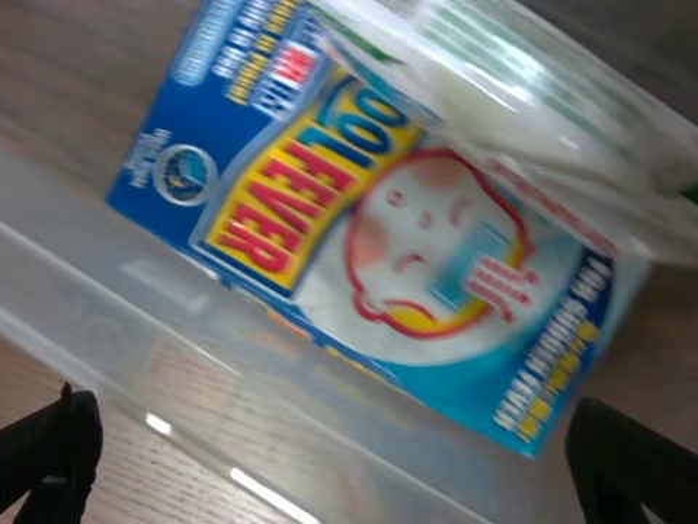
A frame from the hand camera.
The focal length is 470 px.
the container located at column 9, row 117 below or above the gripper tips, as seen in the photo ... Above
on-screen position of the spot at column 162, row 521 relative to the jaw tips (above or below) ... Below
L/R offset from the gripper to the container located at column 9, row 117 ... Left by 14.3 cm
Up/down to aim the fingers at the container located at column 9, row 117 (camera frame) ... Up
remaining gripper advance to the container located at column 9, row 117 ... 14.0 cm
